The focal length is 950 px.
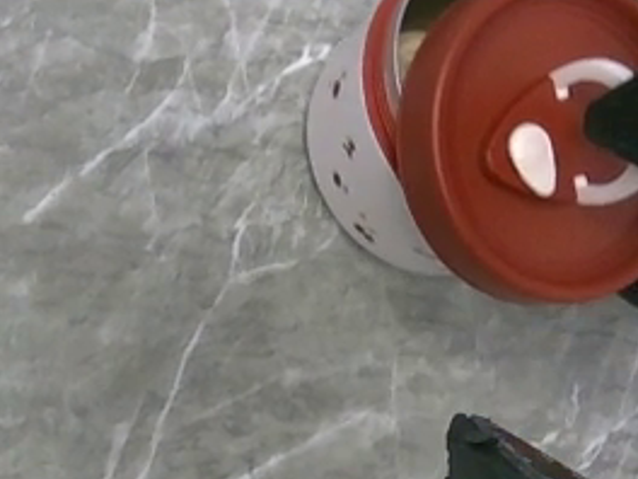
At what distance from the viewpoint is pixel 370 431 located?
0.385 meters

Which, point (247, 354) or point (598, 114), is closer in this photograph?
point (598, 114)

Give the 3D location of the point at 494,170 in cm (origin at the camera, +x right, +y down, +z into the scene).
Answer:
(5.7, -2.2, 32.1)

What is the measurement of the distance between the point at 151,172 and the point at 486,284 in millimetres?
138

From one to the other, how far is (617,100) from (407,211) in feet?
0.266

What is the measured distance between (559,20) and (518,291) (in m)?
0.093

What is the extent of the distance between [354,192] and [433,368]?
0.087 meters

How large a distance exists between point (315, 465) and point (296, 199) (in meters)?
0.109

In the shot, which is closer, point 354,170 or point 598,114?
point 598,114

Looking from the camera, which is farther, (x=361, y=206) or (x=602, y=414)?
(x=602, y=414)

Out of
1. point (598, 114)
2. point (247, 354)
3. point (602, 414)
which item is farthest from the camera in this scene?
point (602, 414)

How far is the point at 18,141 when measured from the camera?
356 millimetres

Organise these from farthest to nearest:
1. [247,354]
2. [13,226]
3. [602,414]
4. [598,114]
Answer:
[602,414], [247,354], [13,226], [598,114]

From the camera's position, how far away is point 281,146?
0.400m

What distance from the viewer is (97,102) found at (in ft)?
1.223

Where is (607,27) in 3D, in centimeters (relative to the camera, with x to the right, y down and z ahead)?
(9.8, -7.2, 34.4)

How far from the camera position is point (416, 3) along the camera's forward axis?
1.107ft

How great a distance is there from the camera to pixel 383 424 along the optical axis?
0.388 metres

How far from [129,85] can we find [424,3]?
0.395 feet

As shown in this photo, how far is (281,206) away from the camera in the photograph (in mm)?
394

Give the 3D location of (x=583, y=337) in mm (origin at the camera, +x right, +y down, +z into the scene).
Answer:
(118, 45, 437)

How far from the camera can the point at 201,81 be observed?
0.393 meters

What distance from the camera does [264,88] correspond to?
0.404m
